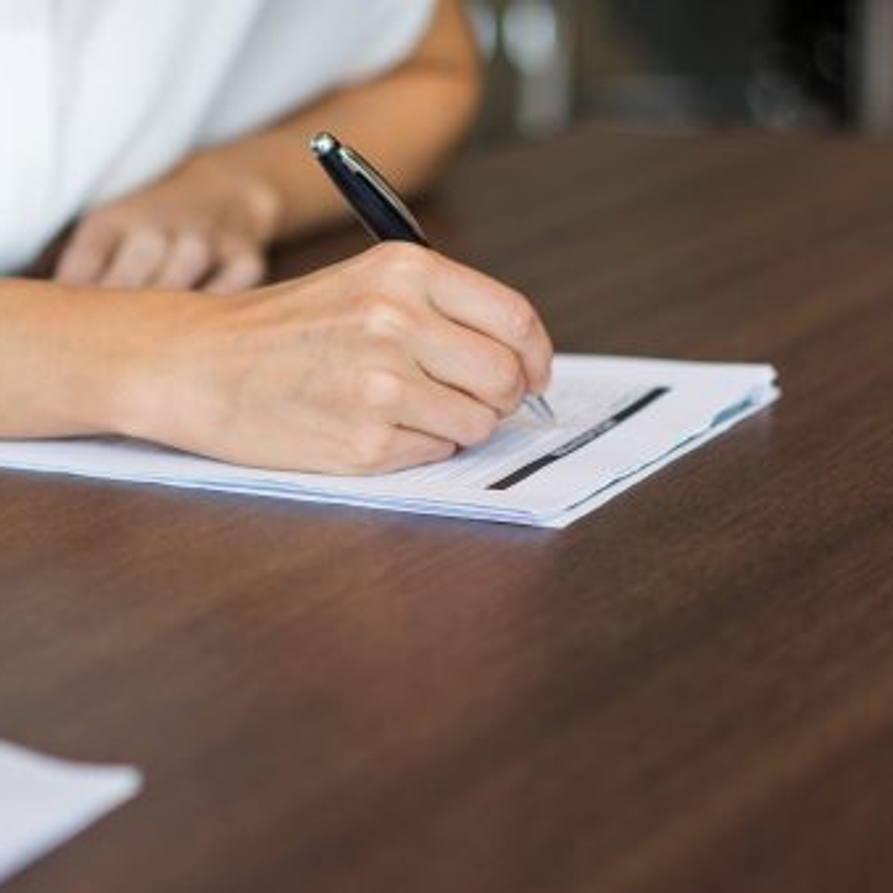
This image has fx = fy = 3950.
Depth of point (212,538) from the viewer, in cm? 112.0cm
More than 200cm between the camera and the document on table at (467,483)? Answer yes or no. No
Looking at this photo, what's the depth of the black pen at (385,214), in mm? 1231mm
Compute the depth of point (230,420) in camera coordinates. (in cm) 118.4cm
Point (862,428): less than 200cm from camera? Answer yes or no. Yes
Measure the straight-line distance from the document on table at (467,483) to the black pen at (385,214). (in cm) 11.5cm
